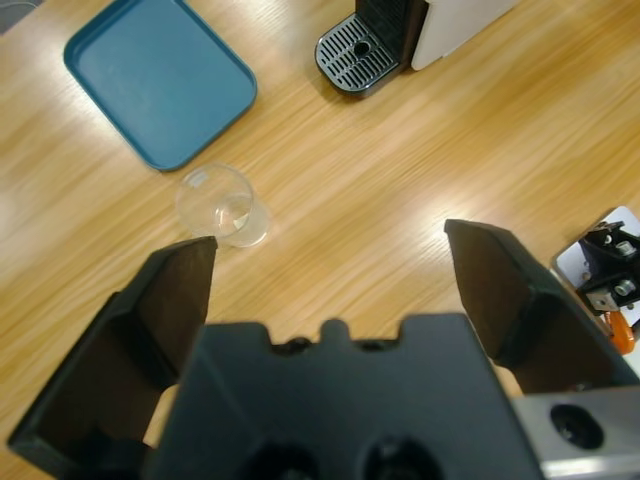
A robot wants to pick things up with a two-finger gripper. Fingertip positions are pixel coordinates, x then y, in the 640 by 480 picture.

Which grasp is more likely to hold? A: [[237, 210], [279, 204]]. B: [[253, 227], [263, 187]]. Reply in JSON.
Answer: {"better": "A", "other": "finger_hits_object"}

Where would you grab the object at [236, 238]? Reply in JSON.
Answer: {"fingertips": [[240, 212], [274, 215]]}

